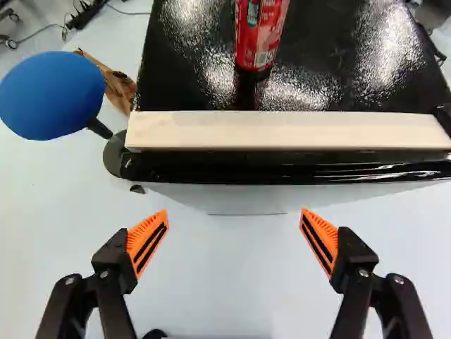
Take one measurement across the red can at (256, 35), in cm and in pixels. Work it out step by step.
Physical size: about 5.5 cm
Edges: (235, 35), (280, 35)
Apparent size = 280 - 235 = 45 px
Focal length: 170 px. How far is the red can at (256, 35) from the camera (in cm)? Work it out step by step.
Depth = focal length * physical size / apparent size = 170 * 5.5 / 45 = 20.8 cm
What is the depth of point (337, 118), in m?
0.218
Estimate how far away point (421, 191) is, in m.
1.020
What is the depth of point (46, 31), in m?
1.365
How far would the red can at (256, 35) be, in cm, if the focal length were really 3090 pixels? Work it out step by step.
Depth = focal length * physical size / apparent size = 3090 * 5.5 / 45 = 377.7 cm
